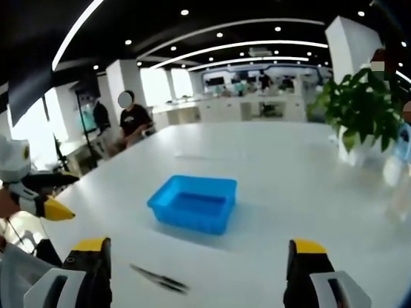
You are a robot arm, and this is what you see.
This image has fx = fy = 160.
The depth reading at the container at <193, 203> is 14.3 inches.
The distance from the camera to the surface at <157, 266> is 8.3 inches.
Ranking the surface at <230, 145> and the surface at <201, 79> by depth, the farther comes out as the surface at <201, 79>.
